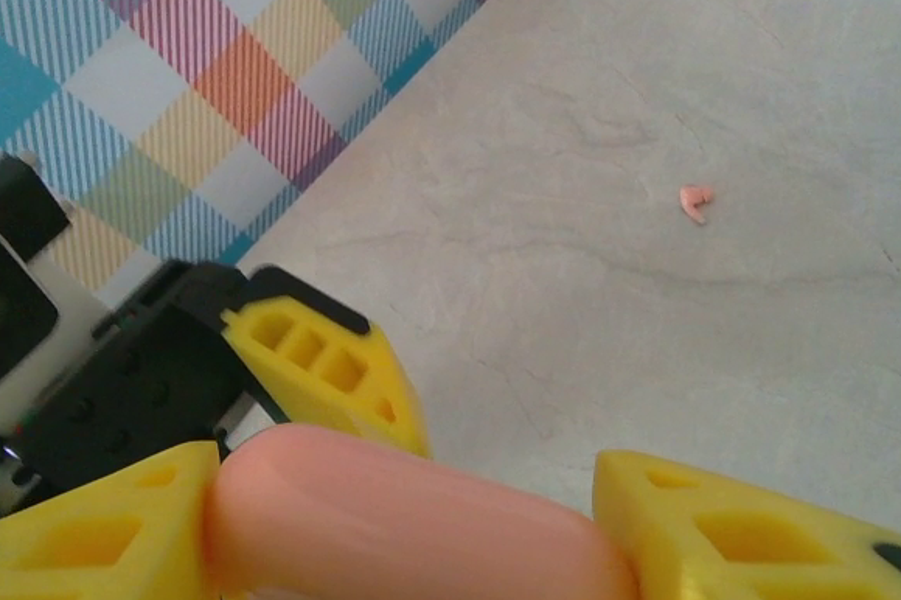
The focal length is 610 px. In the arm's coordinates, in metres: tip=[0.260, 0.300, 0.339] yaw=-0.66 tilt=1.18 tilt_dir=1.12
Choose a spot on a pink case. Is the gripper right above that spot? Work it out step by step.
Pink case: pixel (415, 544)
Where the gripper would land: (417, 482)
Error right in the image ≈ 0.008 m
Error up in the image ≈ -0.012 m
Image right, in the arm's axes = (cos(yaw), sin(yaw)) = (cos(-0.66), sin(-0.66)) = (0.790, -0.613)
Image up, in the arm's axes = (-sin(yaw), cos(yaw)) = (0.613, 0.790)
Move = error right × image right + error up × image up = 0.008 × (0.790, -0.613) + (-0.012) × (0.613, 0.790) = (-0.001, -0.014) m
New position = tip + move = (0.260, 0.300) + (-0.001, -0.014) = (0.259, 0.286) m
Length of the move = √((-0.001)² + (-0.014)²) = 0.014 m
Lined up (within 0.02 m)? 0.014 < 0.02, so yes
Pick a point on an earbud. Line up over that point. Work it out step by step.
Earbud: pixel (696, 202)
Where the gripper would land: (417, 482)
Error right in the image ≈ 0.079 m
Error up in the image ≈ 0.283 m
Image right, in the arm's axes = (cos(yaw), sin(yaw)) = (cos(-0.66), sin(-0.66)) = (0.790, -0.613)
Image up, in the arm's axes = (-sin(yaw), cos(yaw)) = (0.613, 0.790)
Move = error right × image right + error up × image up = 0.079 × (0.790, -0.613) + 0.283 × (0.613, 0.790) = (0.236, 0.175) m
New position = tip + move = (0.260, 0.300) + (0.236, 0.175) = (0.496, 0.475) m
Length of the move = √(0.236² + 0.175²) = 0.294 m
Lined up before the move (within 0.02 m)? 0.294 ≥ 0.02, so no
